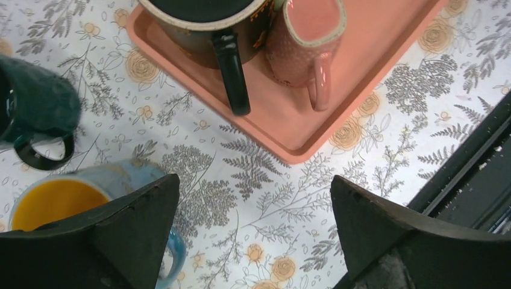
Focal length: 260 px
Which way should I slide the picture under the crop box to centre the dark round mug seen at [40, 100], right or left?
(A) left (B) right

(B) right

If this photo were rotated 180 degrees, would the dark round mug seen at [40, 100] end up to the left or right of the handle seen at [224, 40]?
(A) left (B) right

(B) right

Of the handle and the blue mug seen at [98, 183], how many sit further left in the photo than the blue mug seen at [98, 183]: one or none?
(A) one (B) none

(B) none

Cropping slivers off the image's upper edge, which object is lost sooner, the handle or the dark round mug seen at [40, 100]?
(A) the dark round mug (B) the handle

(B) the handle

